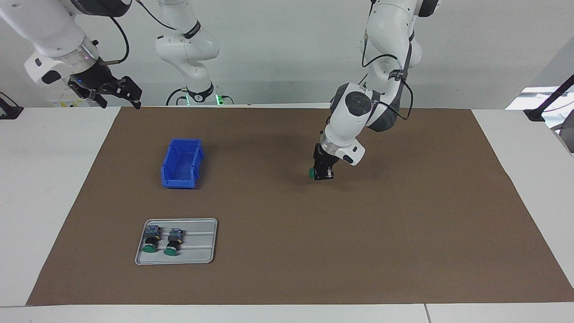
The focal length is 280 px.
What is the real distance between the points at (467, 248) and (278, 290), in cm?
62.2
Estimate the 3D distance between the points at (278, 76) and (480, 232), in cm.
141.7
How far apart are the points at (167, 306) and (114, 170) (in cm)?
54.8
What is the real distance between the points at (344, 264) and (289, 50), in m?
1.317
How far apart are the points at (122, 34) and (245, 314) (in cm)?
162.1
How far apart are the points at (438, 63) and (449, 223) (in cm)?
130.5
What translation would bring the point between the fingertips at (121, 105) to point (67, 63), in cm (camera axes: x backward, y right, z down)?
19.7, 1.4, -4.0
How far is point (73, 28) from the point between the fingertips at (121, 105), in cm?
24.1
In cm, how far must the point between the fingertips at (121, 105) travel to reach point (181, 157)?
36.8
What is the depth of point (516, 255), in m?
0.885
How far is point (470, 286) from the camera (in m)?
0.822
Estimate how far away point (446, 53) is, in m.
1.761
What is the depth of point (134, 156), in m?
1.074
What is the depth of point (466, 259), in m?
0.868
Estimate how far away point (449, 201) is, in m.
0.987
